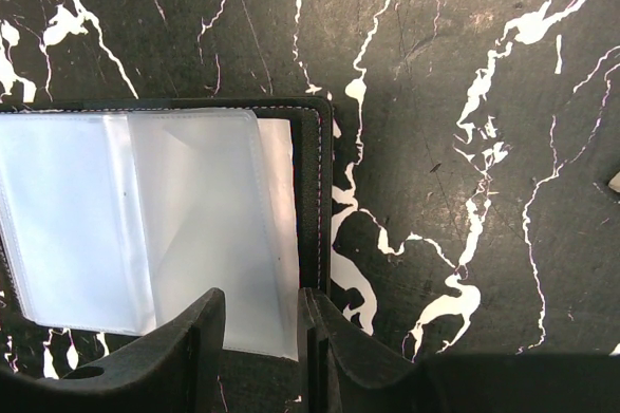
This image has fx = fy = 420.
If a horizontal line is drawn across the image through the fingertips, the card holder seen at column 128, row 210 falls above it.
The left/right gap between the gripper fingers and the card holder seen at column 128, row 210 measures 5.3 centimeters left.
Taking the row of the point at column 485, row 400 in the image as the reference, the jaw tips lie above it.
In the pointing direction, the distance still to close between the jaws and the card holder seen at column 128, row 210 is 3.7 centimeters.
